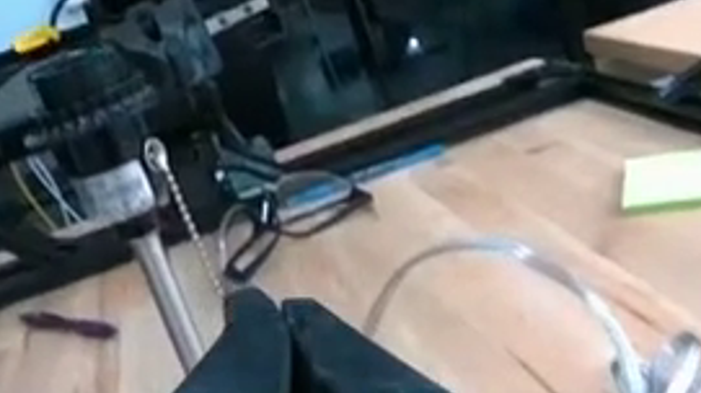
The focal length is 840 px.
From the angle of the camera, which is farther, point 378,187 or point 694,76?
point 378,187

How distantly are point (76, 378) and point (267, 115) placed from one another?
1.960 ft

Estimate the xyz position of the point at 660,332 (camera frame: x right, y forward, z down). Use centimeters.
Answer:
(14.9, 44.3, 6.7)

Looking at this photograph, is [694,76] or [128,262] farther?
[128,262]

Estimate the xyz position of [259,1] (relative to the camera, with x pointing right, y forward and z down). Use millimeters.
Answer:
(-66, 596, -140)

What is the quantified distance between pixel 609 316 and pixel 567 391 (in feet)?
0.205

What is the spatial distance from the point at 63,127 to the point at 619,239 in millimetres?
370

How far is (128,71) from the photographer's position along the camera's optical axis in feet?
0.966

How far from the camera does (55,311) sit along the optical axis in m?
0.693

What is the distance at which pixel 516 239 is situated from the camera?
1.904 feet

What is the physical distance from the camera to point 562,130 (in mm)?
752

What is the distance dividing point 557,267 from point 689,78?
9.49 inches

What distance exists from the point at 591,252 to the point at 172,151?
1.216 ft

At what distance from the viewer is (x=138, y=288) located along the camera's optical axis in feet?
2.266

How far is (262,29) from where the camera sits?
23.93 inches

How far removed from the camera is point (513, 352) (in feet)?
1.502

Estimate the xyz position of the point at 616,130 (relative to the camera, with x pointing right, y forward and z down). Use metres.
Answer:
(0.208, 0.716, -0.053)

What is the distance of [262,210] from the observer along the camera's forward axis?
73.2cm

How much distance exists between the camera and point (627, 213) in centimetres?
57.0
